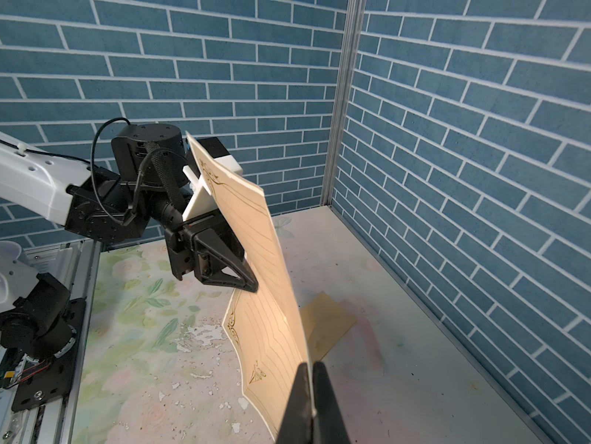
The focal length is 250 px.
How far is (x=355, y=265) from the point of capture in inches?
28.28

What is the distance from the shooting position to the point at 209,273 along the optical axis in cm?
29.0

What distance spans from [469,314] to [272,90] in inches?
28.57

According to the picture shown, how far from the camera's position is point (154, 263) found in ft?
2.197

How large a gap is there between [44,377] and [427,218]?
81.6cm

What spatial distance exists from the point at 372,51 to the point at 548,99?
435mm

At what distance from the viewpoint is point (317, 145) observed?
872 mm

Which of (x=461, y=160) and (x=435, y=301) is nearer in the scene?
(x=461, y=160)

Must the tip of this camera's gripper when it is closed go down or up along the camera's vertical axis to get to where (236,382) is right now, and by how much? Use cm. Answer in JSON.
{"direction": "down", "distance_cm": 22.5}

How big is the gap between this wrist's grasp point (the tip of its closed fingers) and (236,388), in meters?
0.443

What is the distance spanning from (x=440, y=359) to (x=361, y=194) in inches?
18.97

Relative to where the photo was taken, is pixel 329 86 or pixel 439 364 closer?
pixel 439 364

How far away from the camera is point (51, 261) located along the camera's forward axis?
25.55 inches

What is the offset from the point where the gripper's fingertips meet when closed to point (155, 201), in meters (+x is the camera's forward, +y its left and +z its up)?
(0.240, 0.183, 0.078)

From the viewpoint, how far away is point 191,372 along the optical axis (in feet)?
1.535

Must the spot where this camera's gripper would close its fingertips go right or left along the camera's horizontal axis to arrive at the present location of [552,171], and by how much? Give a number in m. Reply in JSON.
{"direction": "right", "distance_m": 0.399}

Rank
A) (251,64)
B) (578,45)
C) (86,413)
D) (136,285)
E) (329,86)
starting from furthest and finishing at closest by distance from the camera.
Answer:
(329,86)
(251,64)
(136,285)
(86,413)
(578,45)

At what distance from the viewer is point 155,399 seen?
431 millimetres

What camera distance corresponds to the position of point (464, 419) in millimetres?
430

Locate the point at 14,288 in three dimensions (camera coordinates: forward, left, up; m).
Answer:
(0.383, 0.410, -0.091)

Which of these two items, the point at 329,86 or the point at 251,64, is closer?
the point at 251,64

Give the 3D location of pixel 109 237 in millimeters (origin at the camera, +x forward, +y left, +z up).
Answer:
(326, 233, -19)

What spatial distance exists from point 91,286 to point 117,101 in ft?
1.312

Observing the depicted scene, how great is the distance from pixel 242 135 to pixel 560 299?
774mm

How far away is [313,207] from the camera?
3.330 feet

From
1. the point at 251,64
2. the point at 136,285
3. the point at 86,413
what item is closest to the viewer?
the point at 86,413

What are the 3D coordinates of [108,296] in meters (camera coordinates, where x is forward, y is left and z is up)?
(0.584, 0.425, -0.161)
